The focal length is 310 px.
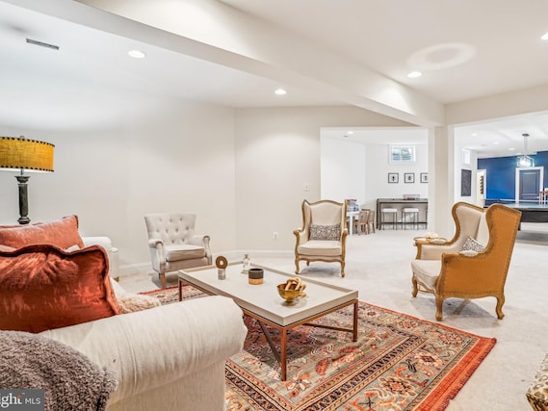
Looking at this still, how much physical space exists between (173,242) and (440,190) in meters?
4.46

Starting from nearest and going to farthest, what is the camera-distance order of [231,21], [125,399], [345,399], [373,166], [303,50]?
1. [125,399]
2. [345,399]
3. [231,21]
4. [303,50]
5. [373,166]

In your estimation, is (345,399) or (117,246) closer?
(345,399)

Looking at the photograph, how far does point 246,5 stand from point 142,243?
360cm

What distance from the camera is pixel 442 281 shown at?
270 centimetres

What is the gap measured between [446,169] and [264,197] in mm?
3188

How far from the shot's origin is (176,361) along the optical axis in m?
1.13

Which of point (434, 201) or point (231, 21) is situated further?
point (434, 201)

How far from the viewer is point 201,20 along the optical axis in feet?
7.72

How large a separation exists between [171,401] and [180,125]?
4.56 m

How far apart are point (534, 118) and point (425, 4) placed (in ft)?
18.0

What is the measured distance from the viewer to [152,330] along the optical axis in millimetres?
1128

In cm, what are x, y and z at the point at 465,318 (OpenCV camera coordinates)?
(174, 102, 276)

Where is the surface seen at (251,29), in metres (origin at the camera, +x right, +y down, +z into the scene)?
(-0.18, -1.49, 2.65)

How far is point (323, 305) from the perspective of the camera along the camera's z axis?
6.93 ft

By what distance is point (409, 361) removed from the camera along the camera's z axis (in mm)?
2067

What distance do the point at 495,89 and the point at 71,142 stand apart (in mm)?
6003

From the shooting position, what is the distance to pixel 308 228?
15.9ft

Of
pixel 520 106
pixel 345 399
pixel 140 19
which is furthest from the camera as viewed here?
pixel 520 106

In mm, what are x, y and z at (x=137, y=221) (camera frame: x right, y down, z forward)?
(-2036, 245, 4748)

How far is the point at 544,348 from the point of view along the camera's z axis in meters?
2.20

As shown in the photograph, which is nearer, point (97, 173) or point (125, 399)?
point (125, 399)

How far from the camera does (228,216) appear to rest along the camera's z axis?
5.69 meters
